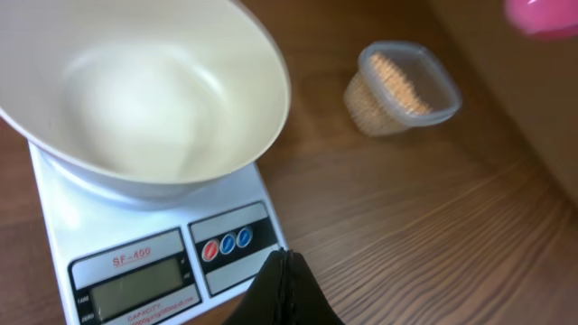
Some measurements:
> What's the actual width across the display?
1.9 cm
